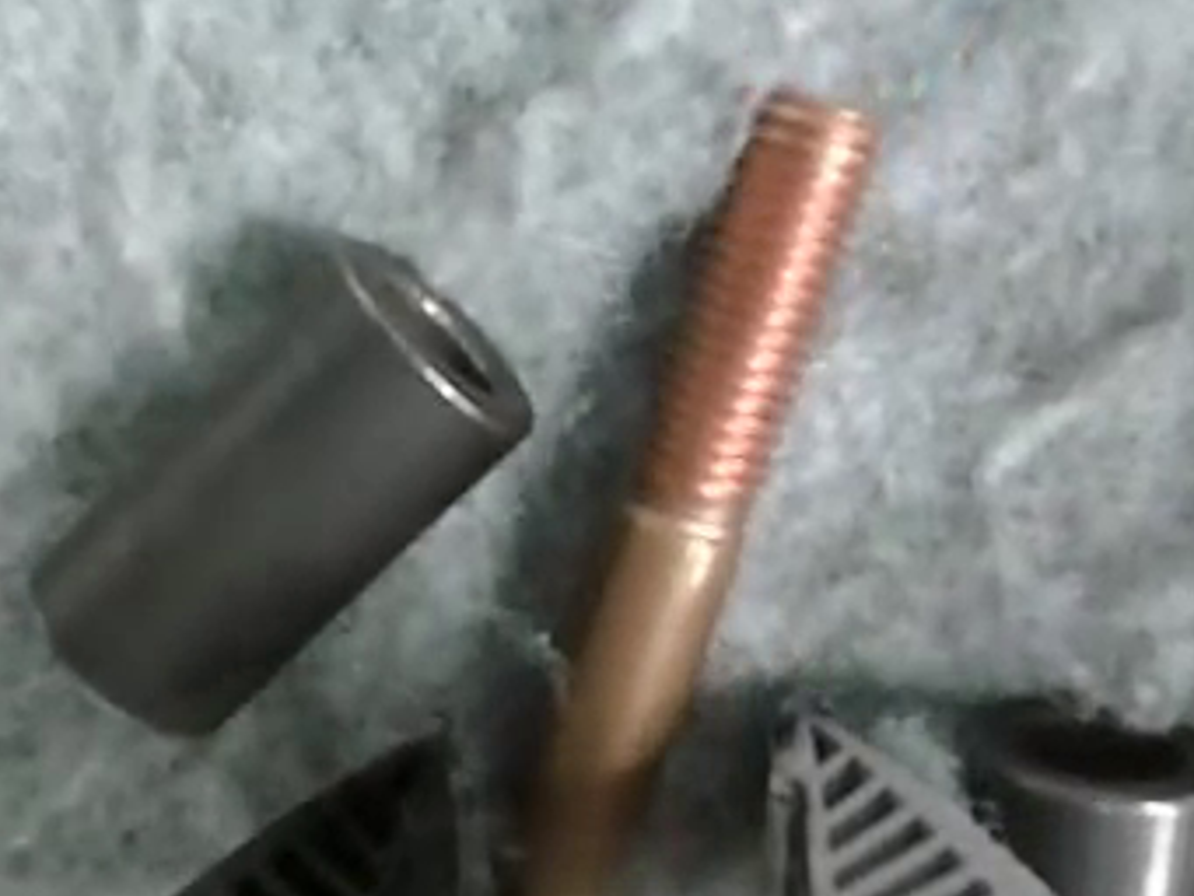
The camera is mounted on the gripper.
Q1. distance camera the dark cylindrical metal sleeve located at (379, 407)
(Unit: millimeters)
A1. ~100 millimeters

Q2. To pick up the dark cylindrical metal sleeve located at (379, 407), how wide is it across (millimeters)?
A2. ~16 millimeters

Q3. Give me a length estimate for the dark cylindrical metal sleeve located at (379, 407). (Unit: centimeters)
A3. ~3.6 centimeters

